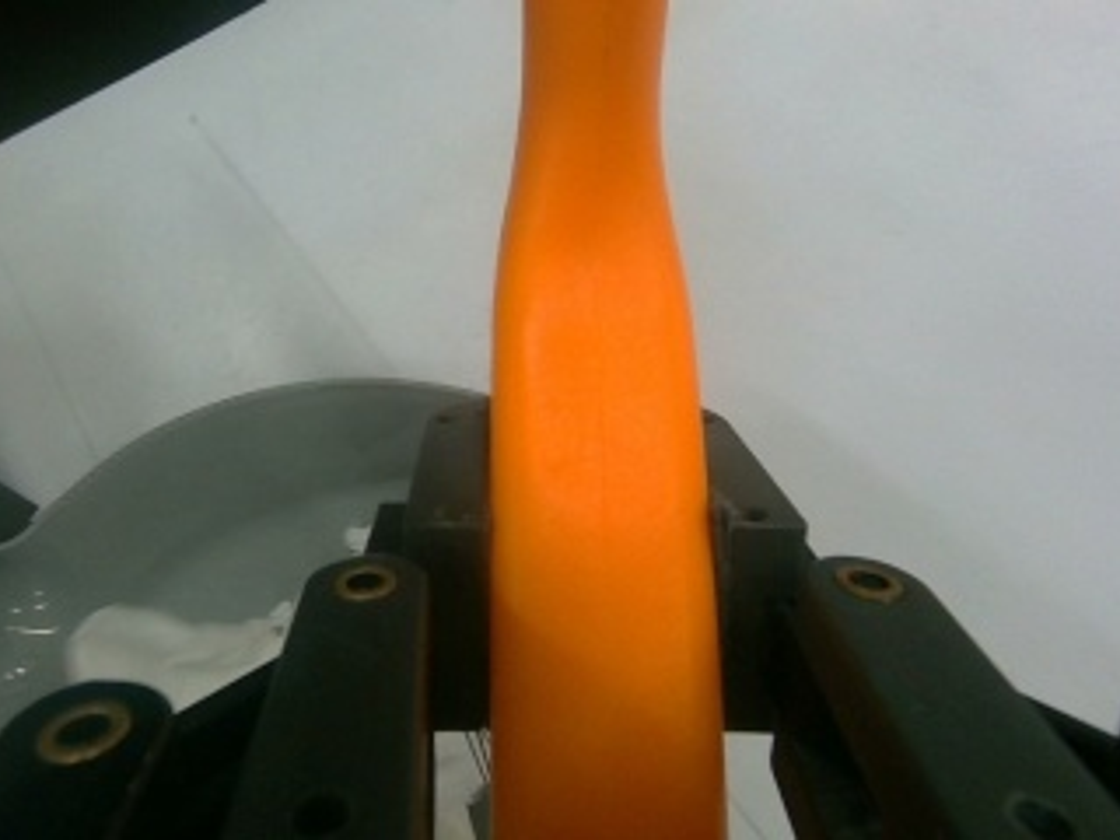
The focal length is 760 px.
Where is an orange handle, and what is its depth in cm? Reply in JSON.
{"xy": [610, 764], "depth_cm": 7.2}
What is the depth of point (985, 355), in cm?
21.0
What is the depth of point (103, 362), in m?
0.26
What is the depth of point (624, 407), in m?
0.08
